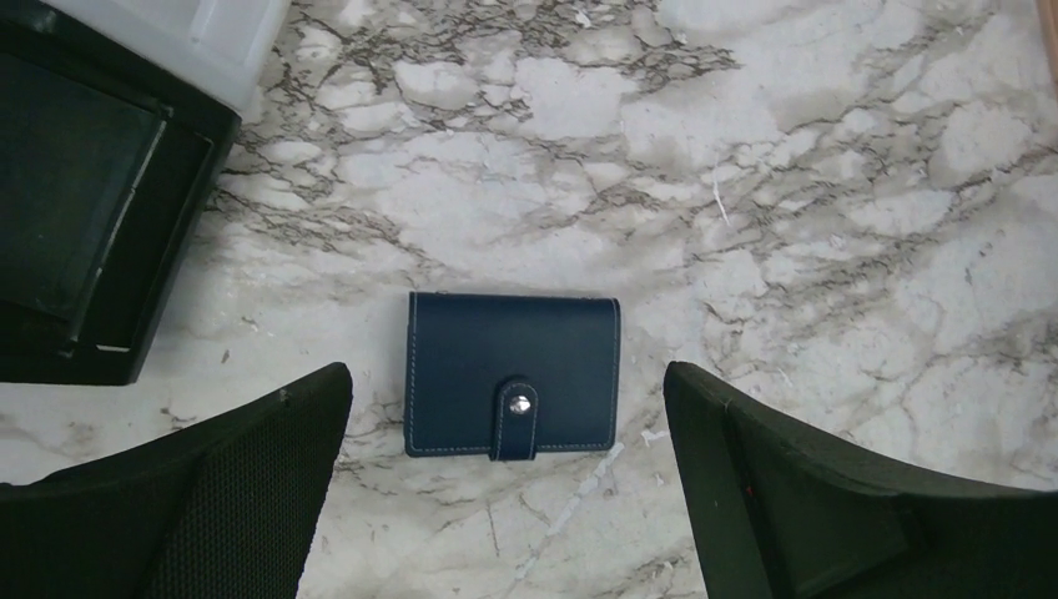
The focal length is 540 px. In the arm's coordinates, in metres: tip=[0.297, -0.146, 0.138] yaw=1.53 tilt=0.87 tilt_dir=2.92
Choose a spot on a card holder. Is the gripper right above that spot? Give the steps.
Card holder: at (512, 355)
Going straight down, the gripper lands at: (468, 339)
Offset right in the picture: about 0.020 m
Offset up in the picture: about -0.007 m
Picture right, in the arm's axes = (cos(yaw), sin(yaw)) = (cos(1.53), sin(1.53)) = (0.041, 0.999)
Picture up, in the arm's axes = (-sin(yaw), cos(yaw)) = (-0.999, 0.041)
Move = offset right * picture right + offset up * picture up = 0.020 * (0.041, 0.999) + (-0.007) * (-0.999, 0.041) = (0.008, 0.020) m
Goal = tip + move = (0.297, -0.146) + (0.008, 0.020) = (0.305, -0.126) m
Length of the move = sqrt(0.008^2 + 0.020^2) = 0.022 m
Lined up (within 0.02 m)? 0.022 >= 0.02, so no
